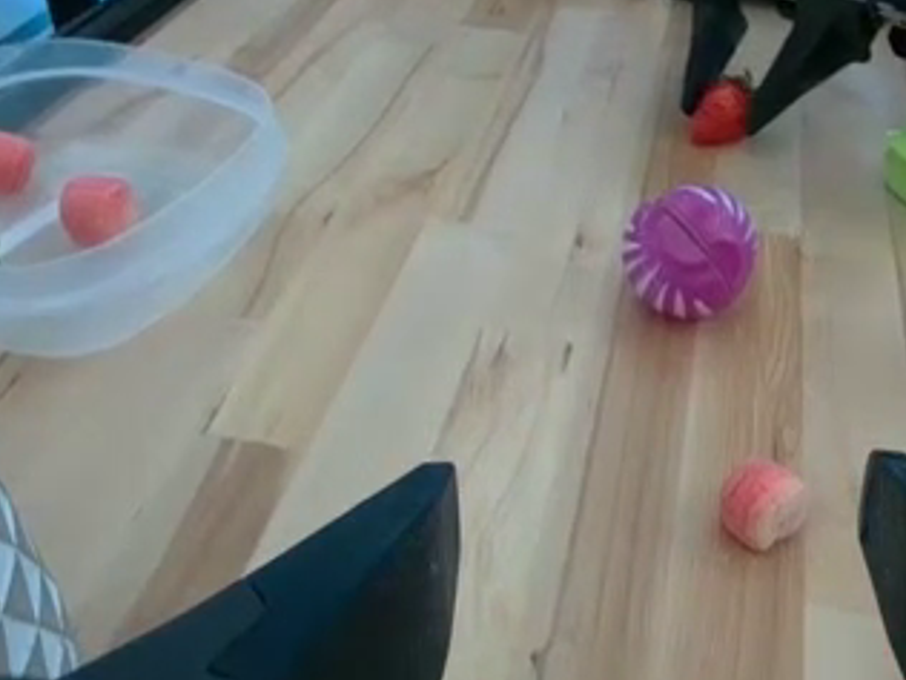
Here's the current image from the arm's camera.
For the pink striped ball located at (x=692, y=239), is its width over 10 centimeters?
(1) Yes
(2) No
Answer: 2
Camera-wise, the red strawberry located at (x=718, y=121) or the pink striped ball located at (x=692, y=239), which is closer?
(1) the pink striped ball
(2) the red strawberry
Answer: 1
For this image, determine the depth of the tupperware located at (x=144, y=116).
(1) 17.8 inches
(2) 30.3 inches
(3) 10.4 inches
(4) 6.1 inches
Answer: 1
